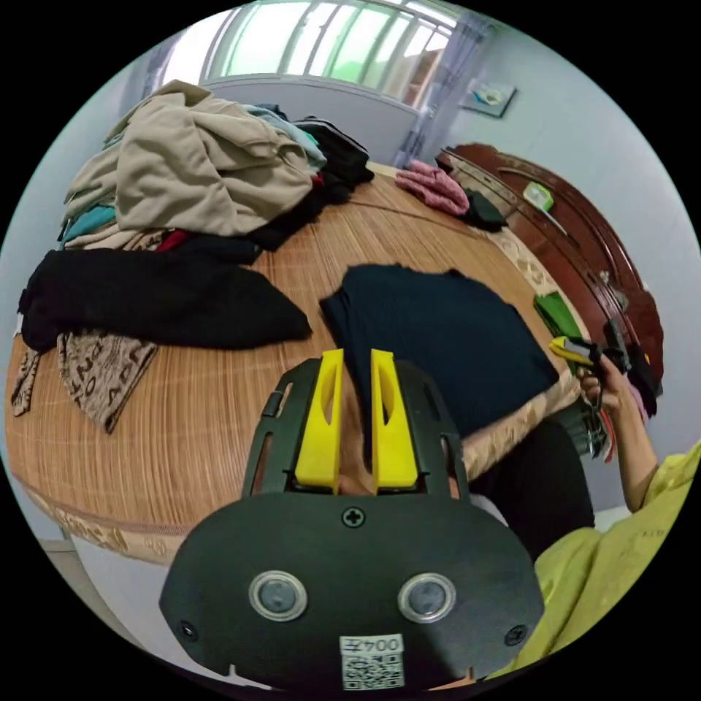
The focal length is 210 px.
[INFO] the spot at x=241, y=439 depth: 7 inches
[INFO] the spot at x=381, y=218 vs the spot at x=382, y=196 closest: the spot at x=381, y=218
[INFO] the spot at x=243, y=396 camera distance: 8 inches
